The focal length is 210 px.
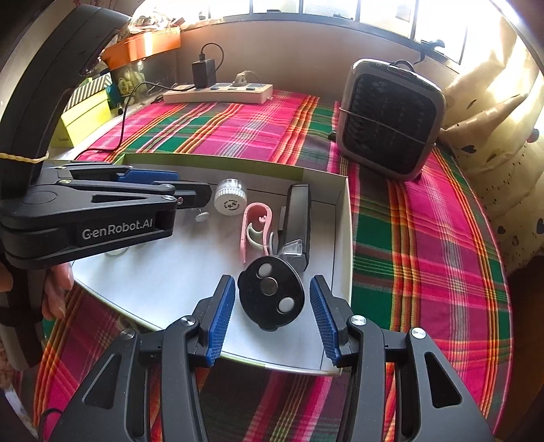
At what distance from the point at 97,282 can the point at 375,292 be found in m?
0.232

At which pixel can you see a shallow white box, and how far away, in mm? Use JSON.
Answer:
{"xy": [343, 238], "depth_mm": 142}

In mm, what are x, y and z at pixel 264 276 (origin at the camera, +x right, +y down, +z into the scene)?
(-4, 28, 121)

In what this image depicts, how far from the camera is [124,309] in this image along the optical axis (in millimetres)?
123

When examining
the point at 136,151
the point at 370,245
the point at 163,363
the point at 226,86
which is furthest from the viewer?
the point at 226,86

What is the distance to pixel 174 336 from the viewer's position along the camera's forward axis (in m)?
0.066

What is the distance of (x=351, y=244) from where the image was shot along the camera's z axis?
122 mm

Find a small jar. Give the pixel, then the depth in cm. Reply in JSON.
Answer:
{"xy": [230, 199], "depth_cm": 16.2}

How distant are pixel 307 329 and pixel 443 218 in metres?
0.215

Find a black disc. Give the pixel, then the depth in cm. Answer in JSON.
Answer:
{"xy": [271, 298], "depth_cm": 11.7}

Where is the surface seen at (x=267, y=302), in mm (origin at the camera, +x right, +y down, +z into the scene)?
(-2, 43, 117)

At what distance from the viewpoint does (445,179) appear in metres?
0.249

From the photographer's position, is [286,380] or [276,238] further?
[276,238]

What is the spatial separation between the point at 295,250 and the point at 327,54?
1.677 feet

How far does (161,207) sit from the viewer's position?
8.5 cm

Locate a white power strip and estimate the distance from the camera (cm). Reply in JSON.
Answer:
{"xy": [218, 92], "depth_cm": 35.5}

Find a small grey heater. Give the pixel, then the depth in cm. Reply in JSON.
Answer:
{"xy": [391, 119], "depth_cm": 17.2}

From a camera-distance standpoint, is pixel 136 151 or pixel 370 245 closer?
pixel 370 245

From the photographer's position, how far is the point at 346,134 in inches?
8.46

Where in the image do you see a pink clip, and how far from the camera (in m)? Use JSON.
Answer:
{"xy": [255, 231], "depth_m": 0.154}

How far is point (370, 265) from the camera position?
0.509ft

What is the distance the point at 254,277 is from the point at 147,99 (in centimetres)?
62.9

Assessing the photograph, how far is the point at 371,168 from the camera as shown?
0.226 metres
